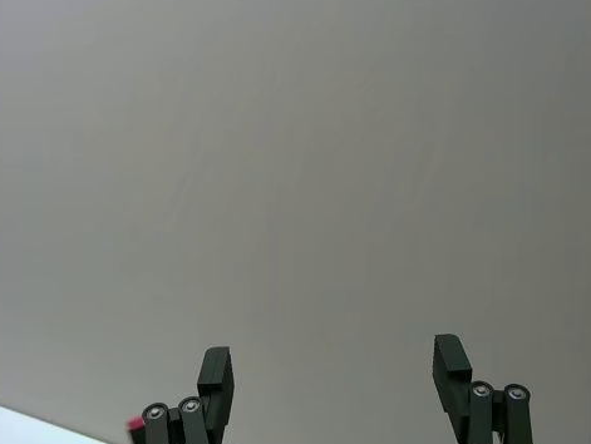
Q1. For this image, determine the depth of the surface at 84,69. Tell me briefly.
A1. 42.0 centimetres, roughly.

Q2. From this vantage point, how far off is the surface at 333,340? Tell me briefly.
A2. That's 37.8 centimetres.

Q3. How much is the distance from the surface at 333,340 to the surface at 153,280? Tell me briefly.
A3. About 17.2 centimetres, straight-line.

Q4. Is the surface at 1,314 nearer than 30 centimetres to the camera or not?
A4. no

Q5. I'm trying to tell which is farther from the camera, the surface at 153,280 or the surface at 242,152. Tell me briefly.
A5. The surface at 153,280 is the farther one.

